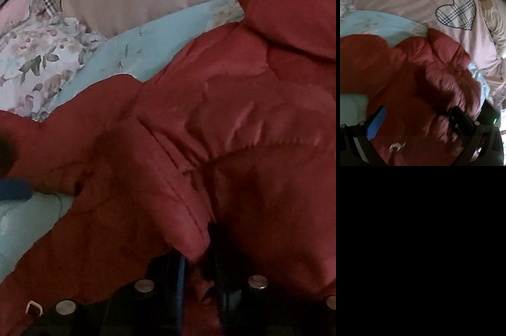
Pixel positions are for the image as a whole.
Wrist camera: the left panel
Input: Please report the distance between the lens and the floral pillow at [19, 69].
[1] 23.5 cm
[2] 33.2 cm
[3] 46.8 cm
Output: [3]
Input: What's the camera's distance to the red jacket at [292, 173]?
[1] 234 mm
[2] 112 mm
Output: [2]
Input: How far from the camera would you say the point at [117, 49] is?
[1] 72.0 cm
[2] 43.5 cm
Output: [2]
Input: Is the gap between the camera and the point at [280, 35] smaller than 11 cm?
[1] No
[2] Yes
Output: [1]
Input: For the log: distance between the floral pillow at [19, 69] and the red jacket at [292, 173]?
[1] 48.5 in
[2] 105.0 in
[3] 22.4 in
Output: [3]
